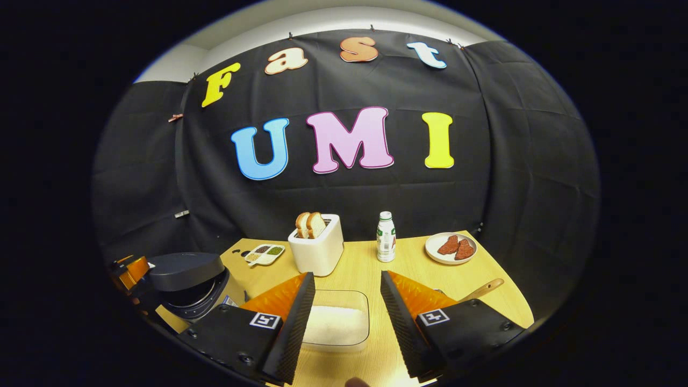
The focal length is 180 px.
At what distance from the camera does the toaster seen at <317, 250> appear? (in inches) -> 18.5 inches
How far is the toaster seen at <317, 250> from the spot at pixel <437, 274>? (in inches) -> 15.0 inches
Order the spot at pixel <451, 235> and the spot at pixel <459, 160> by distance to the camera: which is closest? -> the spot at pixel <451, 235>
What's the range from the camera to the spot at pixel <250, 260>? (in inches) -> 22.5 inches
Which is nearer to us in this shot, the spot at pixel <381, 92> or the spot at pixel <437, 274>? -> the spot at pixel <437, 274>
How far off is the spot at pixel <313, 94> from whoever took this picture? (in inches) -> 25.5 inches
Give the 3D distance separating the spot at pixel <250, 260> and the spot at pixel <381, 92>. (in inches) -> 40.2 inches
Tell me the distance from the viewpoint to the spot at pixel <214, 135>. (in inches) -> 27.2 inches
